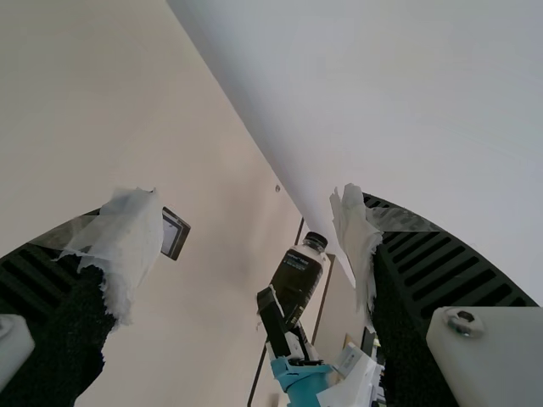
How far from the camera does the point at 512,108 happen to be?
0.426m

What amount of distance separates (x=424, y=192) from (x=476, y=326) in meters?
0.613

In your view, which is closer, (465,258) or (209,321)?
(465,258)

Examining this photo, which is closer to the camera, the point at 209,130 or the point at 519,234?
the point at 209,130

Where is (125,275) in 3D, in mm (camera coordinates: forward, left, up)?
(95, 42, -22)

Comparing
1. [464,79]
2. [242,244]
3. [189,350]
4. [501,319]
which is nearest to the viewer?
[501,319]

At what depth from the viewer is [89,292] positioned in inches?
3.28

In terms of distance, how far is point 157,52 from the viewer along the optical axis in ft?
1.268

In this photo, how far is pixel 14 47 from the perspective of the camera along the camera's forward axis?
26.2 centimetres

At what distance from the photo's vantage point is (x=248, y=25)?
1.453ft

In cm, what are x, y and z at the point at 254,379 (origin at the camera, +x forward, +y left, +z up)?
(69.4, 3.5, -38.3)

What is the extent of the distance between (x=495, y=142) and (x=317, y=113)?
26.8cm

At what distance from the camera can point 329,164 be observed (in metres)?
0.652

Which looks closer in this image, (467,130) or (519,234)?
(467,130)

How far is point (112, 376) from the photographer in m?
0.376

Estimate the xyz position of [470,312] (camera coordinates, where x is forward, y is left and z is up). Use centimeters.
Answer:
(6.6, -4.0, -2.3)

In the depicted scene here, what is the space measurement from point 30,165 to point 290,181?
53.3cm

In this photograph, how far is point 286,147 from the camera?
2.139ft

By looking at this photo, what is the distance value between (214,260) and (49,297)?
46.0 centimetres

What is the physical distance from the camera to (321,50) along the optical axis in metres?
0.446

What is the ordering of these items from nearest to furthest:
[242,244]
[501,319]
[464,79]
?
[501,319], [464,79], [242,244]

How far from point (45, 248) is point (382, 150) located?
1.812 feet

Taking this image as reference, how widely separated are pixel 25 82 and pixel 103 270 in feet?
0.873
